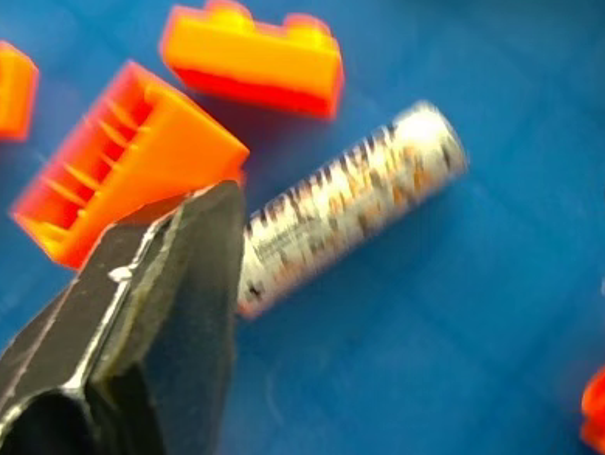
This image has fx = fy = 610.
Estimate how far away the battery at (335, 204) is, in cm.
10.9
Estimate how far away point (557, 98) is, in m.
0.121
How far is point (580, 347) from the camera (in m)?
0.111
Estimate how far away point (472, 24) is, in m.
0.126
